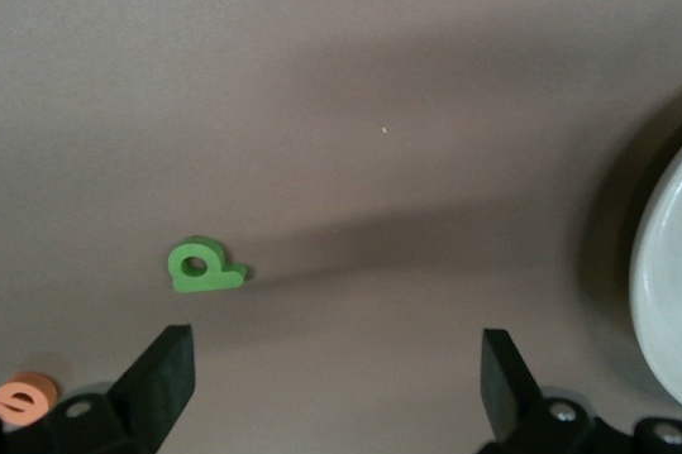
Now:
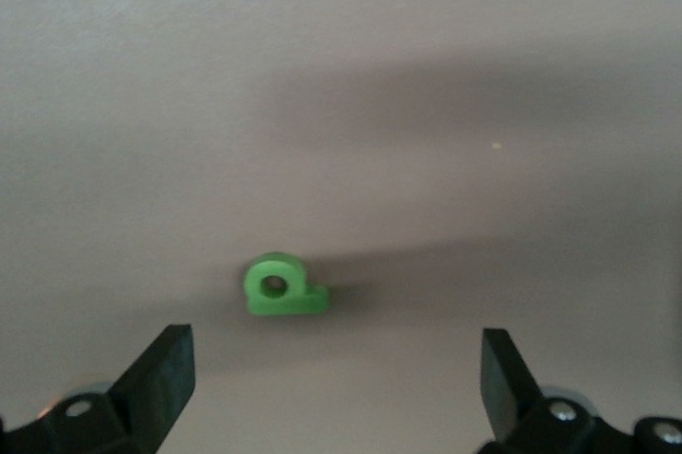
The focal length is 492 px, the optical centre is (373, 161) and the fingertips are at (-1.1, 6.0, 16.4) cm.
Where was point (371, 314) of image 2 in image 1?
[289, 285]
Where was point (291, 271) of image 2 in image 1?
[209, 252]
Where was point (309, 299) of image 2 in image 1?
[227, 275]
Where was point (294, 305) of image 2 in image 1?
[214, 282]
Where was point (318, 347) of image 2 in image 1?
[243, 317]
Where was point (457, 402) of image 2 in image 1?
[379, 359]
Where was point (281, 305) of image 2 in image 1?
[202, 283]
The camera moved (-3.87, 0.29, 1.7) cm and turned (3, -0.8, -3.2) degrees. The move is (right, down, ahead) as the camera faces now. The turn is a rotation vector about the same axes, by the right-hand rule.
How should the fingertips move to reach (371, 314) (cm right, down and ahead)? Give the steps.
In image 1: (289, 285)
Lens distortion: small
Without the rotation = (289, 285) rotated by (-3, 0.8, 3.2) degrees = (287, 308)
Disparity in x = 287 − 371 = -84 px
Pixels from centre = 287 − 373 = -86 px
Depth = (focal length × move right − pixels from centre × move ahead) ÷ disparity = (492 × (-3.87) − (-86) × 1.7) ÷ (-84) = (-1904.04 − (-146.2)) ÷ (-84) = -1757.84 ÷ (-84) = 20.9 cm
Right of the camera = (x − centre x) × depth ÷ focal length = (371 − 373) × 20.9 ÷ 492 = -0.1 cm
Down from the camera = (y − centre y) × depth ÷ focal length = (314 − 161) × 20.9 ÷ 492 = 6.5 cm
From the fingertips = (right, down, depth) − fingertips = (-0.1, 6.5, 20.9) − (-1.1, 6.0, 16.4) = (1.0, 0.5, 4.5) cm
Between the fingers? no
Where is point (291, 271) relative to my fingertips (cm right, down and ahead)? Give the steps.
In image 1: (209, 252)
Lens distortion: small
Without the rotation = (209, 252) rotated by (-3, 0.8, 3.2) degrees = (209, 269)
Disparity in x = 209 − 291 = -82 px
Pixels from centre = 209 − 373 = -164 px
Depth = (focal length × move right − pixels from centre × move ahead) ÷ disparity = (492 × (-3.87) − (-164) × 1.7) ÷ (-82) = (-1904.04 − (-278.8)) ÷ (-82) = -1625.24 ÷ (-82) = 19.8 cm
Right of the camera = (x − centre x) × depth ÷ focal length = (291 − 373) × 19.8 ÷ 492 = -3.3 cm
Down from the camera = (y − centre y) × depth ÷ focal length = (271 − 161) × 19.8 ÷ 492 = 4.4 cm
From the fingertips = (right, down, depth) − fingertips = (-3.3, 4.4, 19.8) − (-1.1, 6.0, 16.4) = (-2.2, -1.6, 3.4) cm
Between the fingers? no
